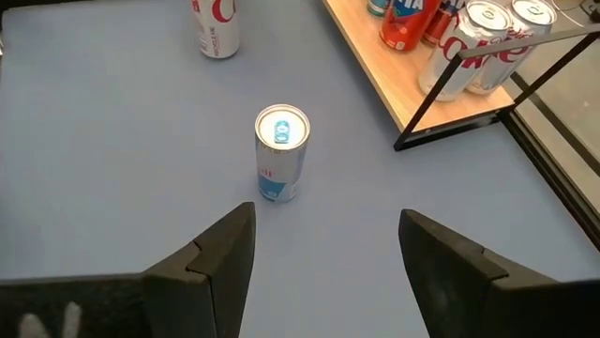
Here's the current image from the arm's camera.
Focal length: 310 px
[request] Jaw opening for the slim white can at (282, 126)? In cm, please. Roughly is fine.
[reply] About 5 centimetres
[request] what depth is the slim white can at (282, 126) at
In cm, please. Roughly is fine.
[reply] About 29 centimetres
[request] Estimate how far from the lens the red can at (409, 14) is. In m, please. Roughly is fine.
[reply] About 0.43 metres
